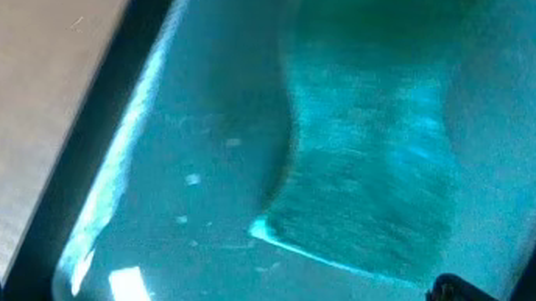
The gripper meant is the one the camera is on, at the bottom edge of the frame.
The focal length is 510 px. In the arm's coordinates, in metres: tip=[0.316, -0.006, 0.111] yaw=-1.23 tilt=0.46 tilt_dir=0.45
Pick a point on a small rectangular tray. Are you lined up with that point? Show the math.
Small rectangular tray: pixel (179, 228)
Spot straight below the gripper: (228, 203)
Offset right in the image ≈ -0.020 m
Offset up in the image ≈ -0.011 m
Image right, in the arm's axes = (cos(yaw), sin(yaw)) = (cos(-1.23), sin(-1.23)) = (0.334, -0.942)
Image up, in the arm's axes = (-sin(yaw), cos(yaw)) = (0.942, 0.334)
Move = offset right × image right + offset up × image up = -0.020 × (0.334, -0.942) + (-0.011) × (0.942, 0.334) = (-0.017, 0.015) m
Goal = tip + move = (0.316, -0.006) + (-0.017, 0.015) = (0.299, 0.009) m
Length of the move = √((-0.017)² + 0.015²) = 0.023 m
Lined up (within 0.02 m)? 0.023 ≥ 0.02, so no
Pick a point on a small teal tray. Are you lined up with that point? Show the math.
Small teal tray: pixel (179, 177)
Spot straight below the gripper: (228, 203)
Offset right in the image ≈ -0.020 m
Offset up in the image ≈ 0.011 m
Image right, in the arm's axes = (cos(yaw), sin(yaw)) = (cos(-1.23), sin(-1.23)) = (0.334, -0.942)
Image up, in the arm's axes = (-sin(yaw), cos(yaw)) = (0.942, 0.334)
Move = offset right × image right + offset up × image up = -0.020 × (0.334, -0.942) + 0.011 × (0.942, 0.334) = (0.004, 0.023) m
Goal = tip + move = (0.316, -0.006) + (0.004, 0.023) = (0.320, 0.017) m
Length of the move = √(0.004² + 0.023²) = 0.023 m
Lined up (within 0.02 m)? 0.023 ≥ 0.02, so no
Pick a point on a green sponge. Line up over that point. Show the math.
Green sponge: pixel (368, 136)
Spot straight below the gripper: (228, 203)
Offset right in the image ≈ 0.051 m
Offset up in the image ≈ 0.030 m
Image right, in the arm's axes = (cos(yaw), sin(yaw)) = (cos(-1.23), sin(-1.23)) = (0.334, -0.942)
Image up, in the arm's axes = (-sin(yaw), cos(yaw)) = (0.942, 0.334)
Move = offset right × image right + offset up × image up = 0.051 × (0.334, -0.942) + 0.030 × (0.942, 0.334) = (0.045, -0.038) m
Goal = tip + move = (0.316, -0.006) + (0.045, -0.038) = (0.361, -0.044) m
Length of the move = √(0.045² + (-0.038)²) = 0.059 m
Already lined up (within 0.02 m)? 0.059 ≥ 0.02, so no
